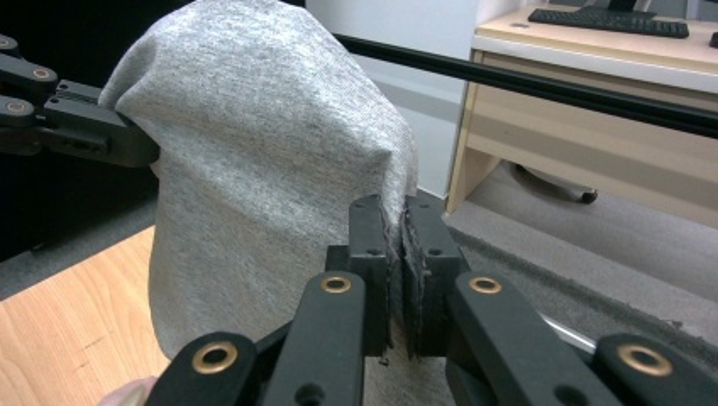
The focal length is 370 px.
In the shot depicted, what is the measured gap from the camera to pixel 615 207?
1.593m

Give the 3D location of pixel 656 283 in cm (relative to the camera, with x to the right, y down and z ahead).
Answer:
(102.2, 27.7, 125.3)

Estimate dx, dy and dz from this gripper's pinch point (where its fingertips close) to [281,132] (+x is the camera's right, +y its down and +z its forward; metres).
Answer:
(-0.034, -0.029, 0.008)

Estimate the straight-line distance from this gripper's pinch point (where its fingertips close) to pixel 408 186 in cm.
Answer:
1.6

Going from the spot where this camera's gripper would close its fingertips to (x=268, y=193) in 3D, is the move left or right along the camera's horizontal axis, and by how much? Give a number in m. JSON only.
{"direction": "left", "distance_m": 0.043}

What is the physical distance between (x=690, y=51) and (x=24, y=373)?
142.2cm

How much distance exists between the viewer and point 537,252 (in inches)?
53.89

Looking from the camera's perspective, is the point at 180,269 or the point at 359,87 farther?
the point at 180,269

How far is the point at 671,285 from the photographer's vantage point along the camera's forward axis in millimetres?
1248

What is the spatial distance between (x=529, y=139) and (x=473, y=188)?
1.580ft

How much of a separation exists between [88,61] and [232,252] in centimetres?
124.6

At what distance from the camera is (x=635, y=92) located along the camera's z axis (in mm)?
954

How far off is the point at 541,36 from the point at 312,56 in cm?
116.5

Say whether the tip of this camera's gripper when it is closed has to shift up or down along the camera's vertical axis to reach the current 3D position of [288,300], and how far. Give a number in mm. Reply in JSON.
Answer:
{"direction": "down", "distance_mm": 34}

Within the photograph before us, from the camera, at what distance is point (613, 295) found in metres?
1.212

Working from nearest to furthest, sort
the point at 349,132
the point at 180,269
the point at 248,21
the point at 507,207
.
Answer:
the point at 349,132 → the point at 248,21 → the point at 180,269 → the point at 507,207

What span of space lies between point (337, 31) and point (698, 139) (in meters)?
1.211

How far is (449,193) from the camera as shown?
150.7 cm

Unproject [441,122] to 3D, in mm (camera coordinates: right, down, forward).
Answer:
(308, -298, 1366)

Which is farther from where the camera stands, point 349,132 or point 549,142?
point 549,142

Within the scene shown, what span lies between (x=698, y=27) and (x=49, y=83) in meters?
1.556

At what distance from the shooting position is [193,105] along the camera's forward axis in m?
0.137

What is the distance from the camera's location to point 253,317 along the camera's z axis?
17.4 centimetres

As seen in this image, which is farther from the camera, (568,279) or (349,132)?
(568,279)

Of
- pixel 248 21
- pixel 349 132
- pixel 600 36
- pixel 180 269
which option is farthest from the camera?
pixel 600 36

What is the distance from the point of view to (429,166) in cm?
149.7

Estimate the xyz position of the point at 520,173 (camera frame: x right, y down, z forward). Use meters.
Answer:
(0.800, -0.145, 1.808)
